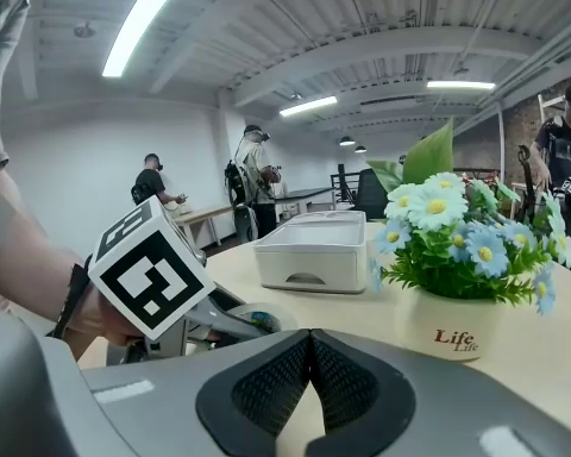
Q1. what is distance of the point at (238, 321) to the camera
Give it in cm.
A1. 16.4 cm

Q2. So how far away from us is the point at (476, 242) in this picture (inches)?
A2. 3.0 in

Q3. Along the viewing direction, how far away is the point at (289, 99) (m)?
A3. 3.885 m

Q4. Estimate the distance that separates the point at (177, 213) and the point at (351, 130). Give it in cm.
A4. 536.6 cm

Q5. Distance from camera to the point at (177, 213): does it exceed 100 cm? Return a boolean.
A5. true

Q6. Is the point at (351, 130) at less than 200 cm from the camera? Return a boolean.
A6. false

